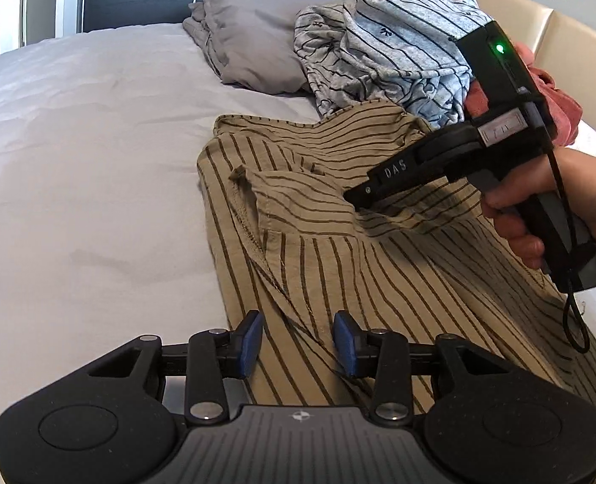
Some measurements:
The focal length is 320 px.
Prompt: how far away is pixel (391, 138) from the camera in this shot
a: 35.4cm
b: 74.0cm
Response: a: 35.4cm

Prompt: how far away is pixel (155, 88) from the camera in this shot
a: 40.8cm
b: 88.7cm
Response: a: 40.8cm

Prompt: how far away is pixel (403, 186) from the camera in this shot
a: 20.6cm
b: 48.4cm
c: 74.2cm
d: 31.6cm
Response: a: 20.6cm

